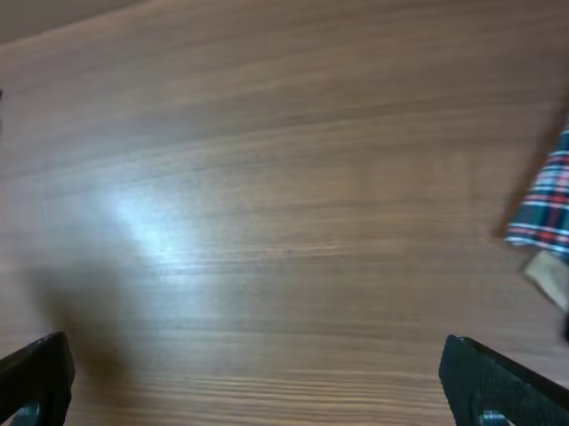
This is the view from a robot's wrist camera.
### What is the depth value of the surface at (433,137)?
~41.2 cm

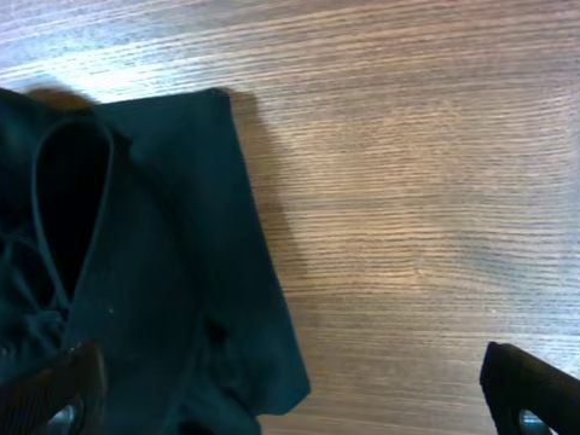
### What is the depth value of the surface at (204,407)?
~22.7 cm

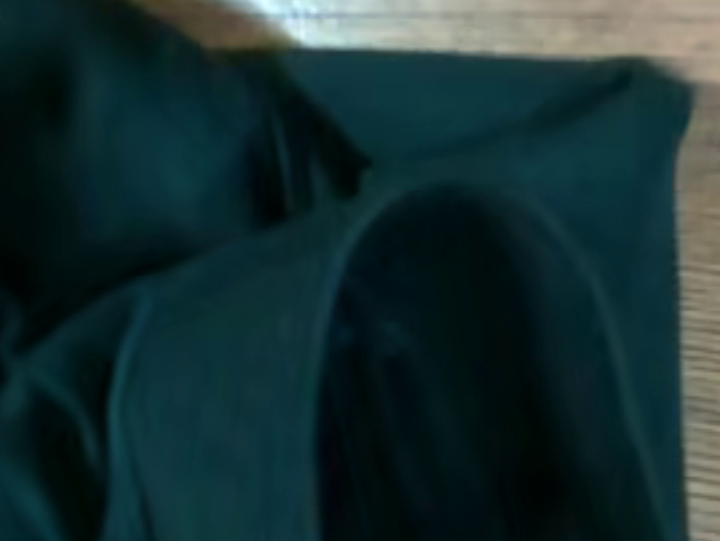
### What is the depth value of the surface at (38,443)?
~17.3 cm

